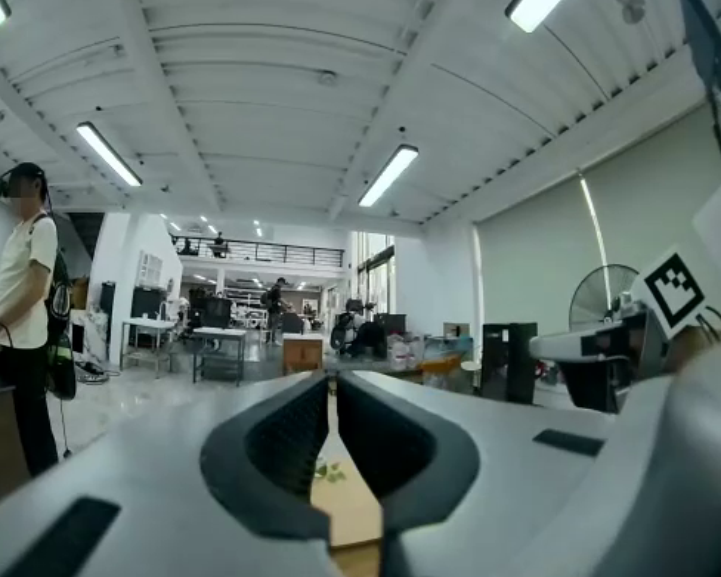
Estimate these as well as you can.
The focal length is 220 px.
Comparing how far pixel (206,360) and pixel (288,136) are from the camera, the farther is pixel (206,360).
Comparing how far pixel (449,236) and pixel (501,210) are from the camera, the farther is pixel (449,236).
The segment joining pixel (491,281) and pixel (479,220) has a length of 0.95 metres.
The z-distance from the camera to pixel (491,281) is 3.23 metres.
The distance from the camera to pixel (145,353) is 2.55 metres.
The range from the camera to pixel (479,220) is 3.25 metres.
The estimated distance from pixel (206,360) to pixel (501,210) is 4.99 metres.
